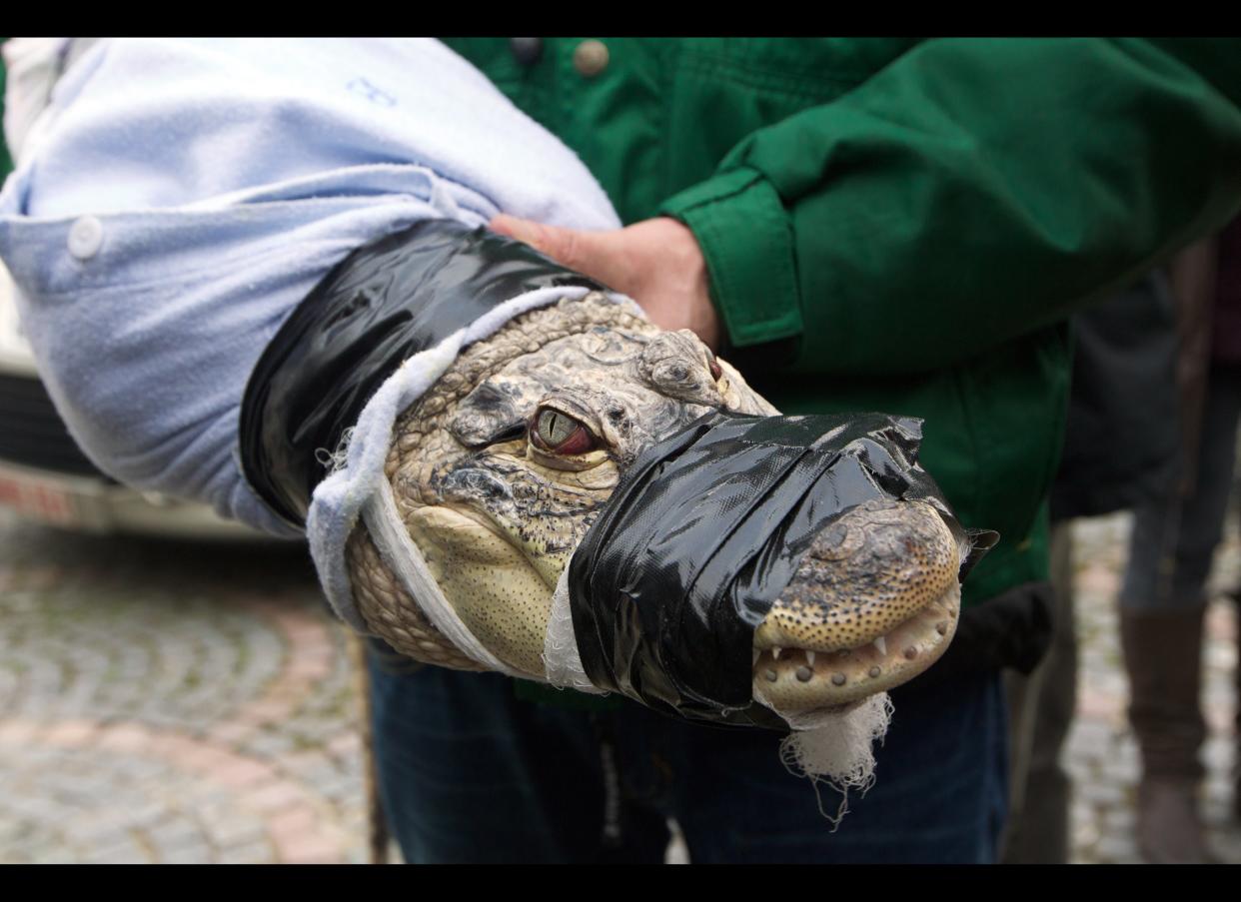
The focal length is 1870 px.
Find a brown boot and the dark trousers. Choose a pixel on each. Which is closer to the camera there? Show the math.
Brown boot: pixel (1168, 729), depth ≈ 208.2 cm
Dark trousers: pixel (672, 772), depth ≈ 124.7 cm
Comparison: 124.7 < 208.2
Answer: dark trousers
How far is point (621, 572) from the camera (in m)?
0.88
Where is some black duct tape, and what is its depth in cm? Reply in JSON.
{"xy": [724, 547], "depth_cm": 86.8}
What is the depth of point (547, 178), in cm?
112.1
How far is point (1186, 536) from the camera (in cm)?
208.0
